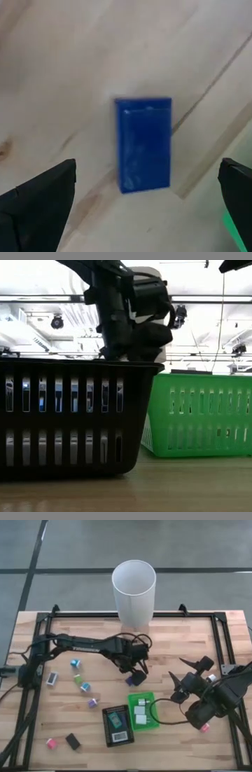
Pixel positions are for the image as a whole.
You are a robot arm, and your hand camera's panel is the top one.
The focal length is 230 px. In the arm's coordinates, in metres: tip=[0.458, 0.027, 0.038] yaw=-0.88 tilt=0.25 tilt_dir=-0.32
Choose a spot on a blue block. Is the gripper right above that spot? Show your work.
Blue block: pixel (143, 143)
Where the gripper would land: (133, 148)
Gap right in the image ≈ 0.006 m
Gap up in the image ≈ 0.003 m
Image right, in the arm's axes = (cos(yaw), sin(yaw)) = (cos(-0.88), sin(-0.88)) = (0.637, -0.771)
Image up, in the arm's axes = (-sin(yaw), cos(yaw)) = (0.771, 0.637)
Move = gap right * image right + gap up * image up = 0.006 * (0.637, -0.771) + 0.003 * (0.771, 0.637) = (0.006, -0.003) m
Goal = tip + move = (0.458, 0.027) + (0.006, -0.003) = (0.464, 0.024) m
Distance to move = sqrt(0.006^2 + (-0.003)^2) = 0.007 m
Lined up (within 0.02 m)? 0.007 < 0.02, so yes
